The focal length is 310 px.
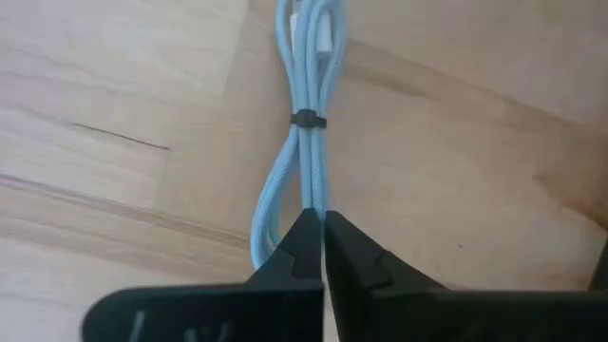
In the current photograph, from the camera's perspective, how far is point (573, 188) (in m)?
0.164

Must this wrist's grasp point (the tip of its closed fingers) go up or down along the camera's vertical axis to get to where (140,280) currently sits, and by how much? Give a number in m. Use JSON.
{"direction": "down", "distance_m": 0.030}

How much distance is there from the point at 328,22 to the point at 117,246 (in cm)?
12.7

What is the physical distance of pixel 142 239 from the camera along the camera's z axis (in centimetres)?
13.2

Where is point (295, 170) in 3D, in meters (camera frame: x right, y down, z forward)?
(-0.003, 0.000, 0.134)

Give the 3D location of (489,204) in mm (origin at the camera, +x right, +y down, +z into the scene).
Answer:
(96, 18, 157)

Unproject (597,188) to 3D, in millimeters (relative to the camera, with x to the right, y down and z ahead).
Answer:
(159, 10, 166)

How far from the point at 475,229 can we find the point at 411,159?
0.053 m

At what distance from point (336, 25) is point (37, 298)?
16.8 cm

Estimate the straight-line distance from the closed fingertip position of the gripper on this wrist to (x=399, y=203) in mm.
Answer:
54

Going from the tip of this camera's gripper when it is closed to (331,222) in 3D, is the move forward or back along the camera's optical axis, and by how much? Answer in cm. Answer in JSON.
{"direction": "back", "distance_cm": 2.0}

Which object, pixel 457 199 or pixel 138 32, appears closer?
pixel 138 32

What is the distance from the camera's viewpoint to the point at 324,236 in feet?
0.290

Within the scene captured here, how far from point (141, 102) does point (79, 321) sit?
9.9 centimetres

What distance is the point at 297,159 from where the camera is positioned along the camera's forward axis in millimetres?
121

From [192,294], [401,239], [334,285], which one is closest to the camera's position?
[192,294]

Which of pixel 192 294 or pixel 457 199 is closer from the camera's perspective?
pixel 192 294

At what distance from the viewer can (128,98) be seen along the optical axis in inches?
4.87

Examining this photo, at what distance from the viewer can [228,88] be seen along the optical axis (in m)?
0.129

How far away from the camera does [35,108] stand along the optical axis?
11.9 centimetres

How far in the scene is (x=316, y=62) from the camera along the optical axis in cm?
11.7

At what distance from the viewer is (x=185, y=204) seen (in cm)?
13.3

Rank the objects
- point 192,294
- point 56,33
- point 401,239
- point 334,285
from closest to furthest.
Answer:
1. point 192,294
2. point 334,285
3. point 56,33
4. point 401,239

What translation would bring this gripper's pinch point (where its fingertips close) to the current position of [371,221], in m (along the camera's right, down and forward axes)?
(0.023, 0.006, 0.039)

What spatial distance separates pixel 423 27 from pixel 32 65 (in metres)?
0.161
